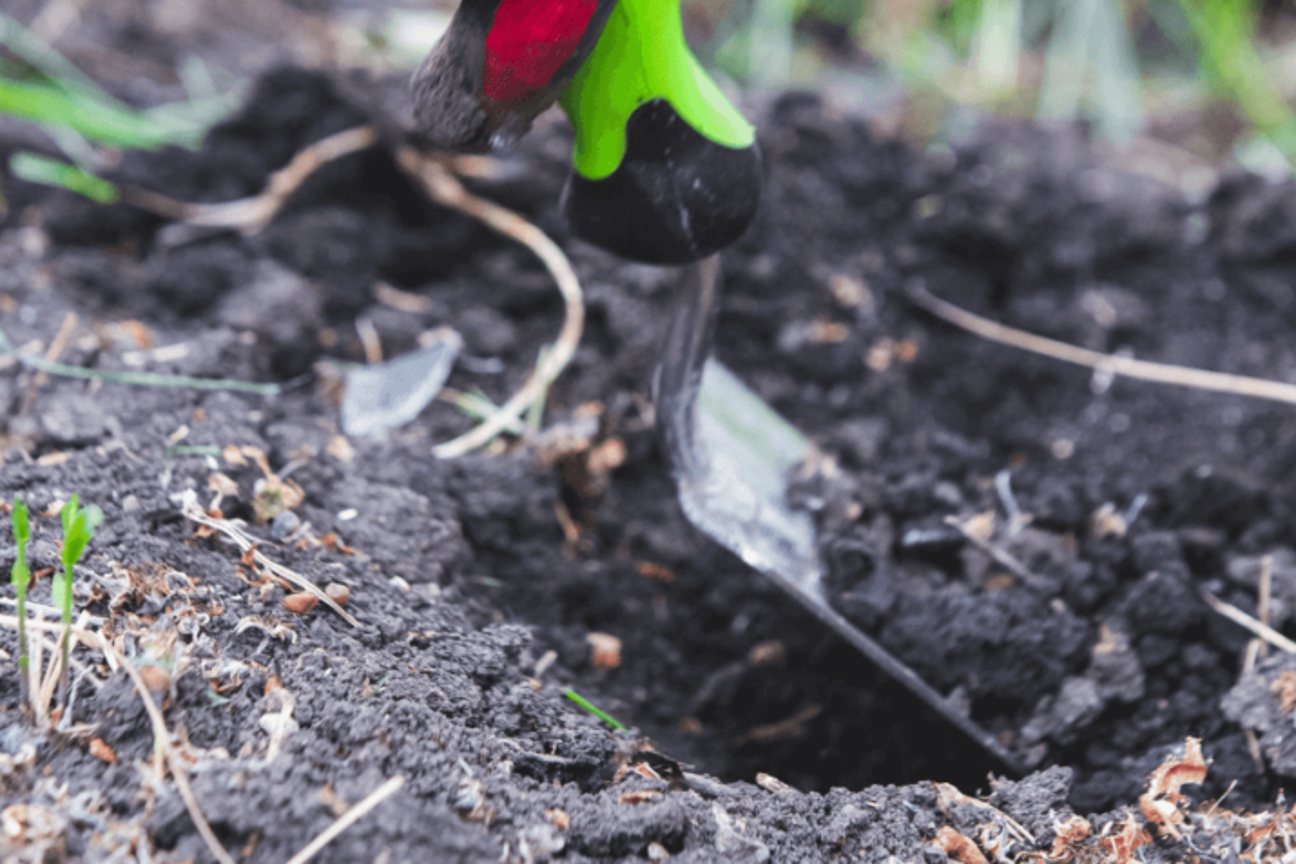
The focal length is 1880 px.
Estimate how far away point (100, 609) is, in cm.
30.9
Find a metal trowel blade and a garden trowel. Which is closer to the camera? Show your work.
Metal trowel blade: pixel (754, 482), depth ≈ 38.6 cm
Garden trowel: pixel (687, 220), depth ≈ 33.6 cm
Comparison: 33.6 < 38.6
Closer to the camera: garden trowel
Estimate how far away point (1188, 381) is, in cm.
43.5
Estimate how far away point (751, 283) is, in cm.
44.8
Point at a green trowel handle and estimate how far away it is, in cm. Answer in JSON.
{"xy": [646, 67], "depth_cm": 32.5}
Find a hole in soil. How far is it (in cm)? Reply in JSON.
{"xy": [829, 694], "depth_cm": 38.5}
